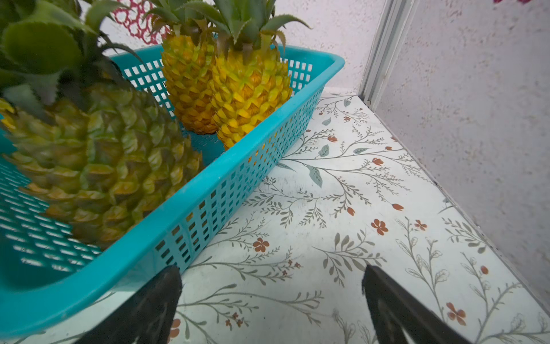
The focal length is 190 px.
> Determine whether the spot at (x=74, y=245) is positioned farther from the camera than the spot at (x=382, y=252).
No.
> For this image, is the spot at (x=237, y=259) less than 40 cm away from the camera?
Yes.
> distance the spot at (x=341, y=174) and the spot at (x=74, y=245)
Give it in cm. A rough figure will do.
27 cm.
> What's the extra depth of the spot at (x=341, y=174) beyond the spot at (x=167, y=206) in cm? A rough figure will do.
17 cm.
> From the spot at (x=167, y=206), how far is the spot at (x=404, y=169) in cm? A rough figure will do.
29 cm.
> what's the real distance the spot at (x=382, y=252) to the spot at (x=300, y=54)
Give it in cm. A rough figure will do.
27 cm.
